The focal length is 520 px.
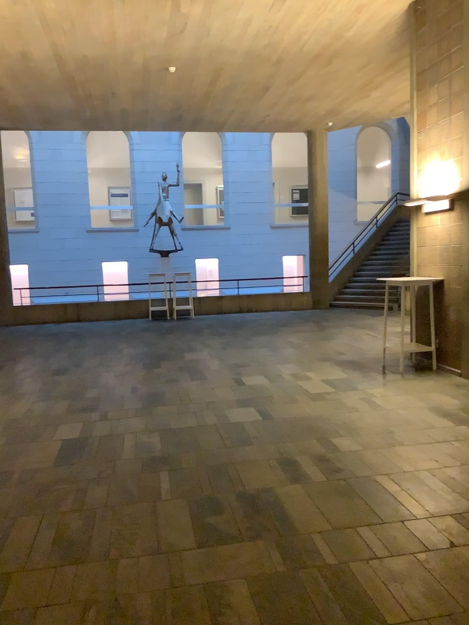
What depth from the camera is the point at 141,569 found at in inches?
101

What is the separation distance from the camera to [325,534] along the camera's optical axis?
2.81m

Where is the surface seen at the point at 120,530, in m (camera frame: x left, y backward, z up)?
(0.64, -2.93, -1.27)

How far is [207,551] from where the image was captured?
269 cm

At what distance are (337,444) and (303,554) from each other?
1.55 metres

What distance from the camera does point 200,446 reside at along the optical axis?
13.7ft

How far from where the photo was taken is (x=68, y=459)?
156 inches

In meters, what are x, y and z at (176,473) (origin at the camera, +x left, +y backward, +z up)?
(0.41, -3.67, -1.18)

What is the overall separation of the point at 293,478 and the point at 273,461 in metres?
0.32

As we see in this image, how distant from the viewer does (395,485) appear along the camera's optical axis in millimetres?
3365

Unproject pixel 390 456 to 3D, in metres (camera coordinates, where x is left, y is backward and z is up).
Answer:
(-1.16, -3.84, -1.11)

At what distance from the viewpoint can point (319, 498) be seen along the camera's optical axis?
3.23m

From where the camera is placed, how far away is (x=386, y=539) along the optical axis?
275 cm

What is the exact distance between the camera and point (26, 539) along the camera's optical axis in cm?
286
